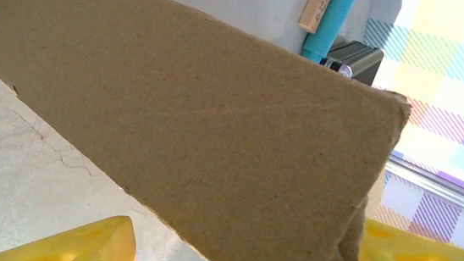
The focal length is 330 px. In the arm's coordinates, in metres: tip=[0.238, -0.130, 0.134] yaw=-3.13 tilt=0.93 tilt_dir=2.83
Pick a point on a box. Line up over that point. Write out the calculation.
Box: at (199, 134)
Where the gripper would land: (15, 78)
Offset right in the picture ≈ 0.005 m
Offset up in the picture ≈ 0.027 m (as if seen from straight overhead; perspective puts the point's pixel below the landing spot)
Picture right, in the arm's axes = (cos(yaw), sin(yaw)) = (cos(-3.13), sin(-3.13)) = (-1.000, -0.012)
Picture up, in the arm's axes = (-sin(yaw), cos(yaw)) = (0.012, -1.000)
Move = offset right × picture right + offset up × picture up = 0.005 × (-1.000, -0.012) + 0.027 × (0.012, -1.000) = (-0.005, -0.027) m
New position = tip + move = (0.238, -0.130) + (-0.005, -0.027) = (0.233, -0.157) m
Distance to move = √((-0.005)² + (-0.027)²) = 0.027 m
Lined up to begin with (within 0.02 m)? 0.027 ≥ 0.02, so no
